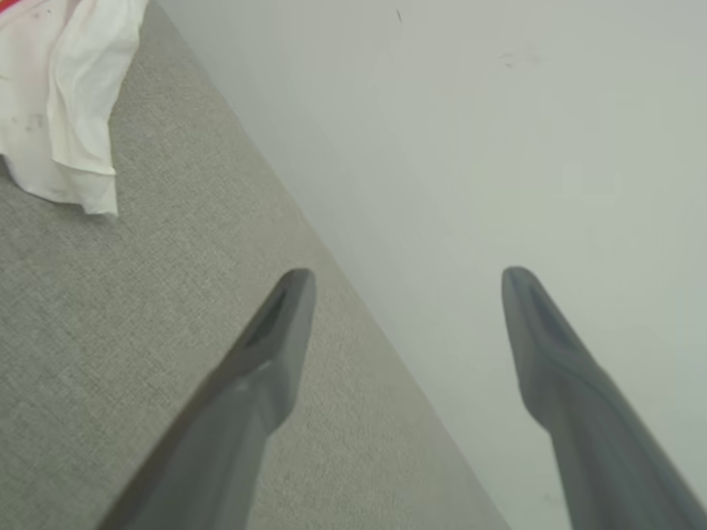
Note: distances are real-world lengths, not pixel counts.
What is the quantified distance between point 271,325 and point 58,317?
15.7cm

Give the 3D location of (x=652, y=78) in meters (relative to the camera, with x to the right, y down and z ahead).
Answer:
(0.367, -0.232, 0.525)

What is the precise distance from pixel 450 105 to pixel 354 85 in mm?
123

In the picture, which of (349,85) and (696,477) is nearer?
(349,85)

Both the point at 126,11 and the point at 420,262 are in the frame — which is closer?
the point at 126,11

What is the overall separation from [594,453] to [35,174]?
23.6cm

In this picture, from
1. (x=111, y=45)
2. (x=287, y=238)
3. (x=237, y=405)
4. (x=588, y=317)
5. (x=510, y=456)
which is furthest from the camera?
(x=510, y=456)

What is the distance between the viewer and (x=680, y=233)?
1.970ft

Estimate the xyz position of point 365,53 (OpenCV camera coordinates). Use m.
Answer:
(0.014, -0.262, 0.577)

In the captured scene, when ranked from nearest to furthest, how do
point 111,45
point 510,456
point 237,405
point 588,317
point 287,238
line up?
1. point 237,405
2. point 111,45
3. point 287,238
4. point 588,317
5. point 510,456

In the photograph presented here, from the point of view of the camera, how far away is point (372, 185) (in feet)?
2.133

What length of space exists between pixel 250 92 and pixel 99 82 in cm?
40.7

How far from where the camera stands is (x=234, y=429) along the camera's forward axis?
7.1 cm

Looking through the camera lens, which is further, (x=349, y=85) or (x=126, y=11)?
(x=349, y=85)

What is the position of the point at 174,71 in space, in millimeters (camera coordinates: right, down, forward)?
(-131, -143, 360)

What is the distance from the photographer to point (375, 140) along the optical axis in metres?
0.621

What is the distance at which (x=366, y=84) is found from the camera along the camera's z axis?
1.944ft

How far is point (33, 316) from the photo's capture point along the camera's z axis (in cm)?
19.8

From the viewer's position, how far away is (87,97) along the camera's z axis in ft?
0.767

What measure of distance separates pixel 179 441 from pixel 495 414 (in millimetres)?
803

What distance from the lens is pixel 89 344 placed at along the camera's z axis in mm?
212

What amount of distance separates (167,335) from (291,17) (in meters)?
0.469

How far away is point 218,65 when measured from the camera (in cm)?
61.5
